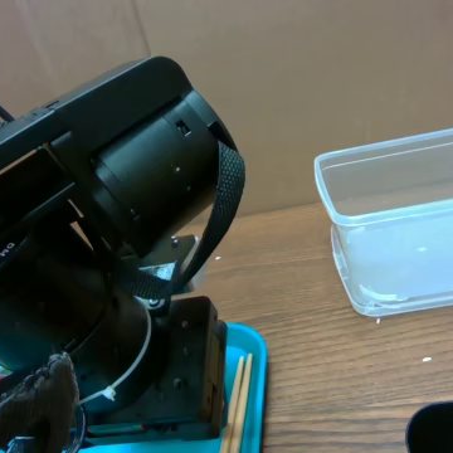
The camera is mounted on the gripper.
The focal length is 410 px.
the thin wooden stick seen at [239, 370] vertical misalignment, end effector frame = down 18 centimeters
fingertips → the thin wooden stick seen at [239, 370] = 26 centimeters
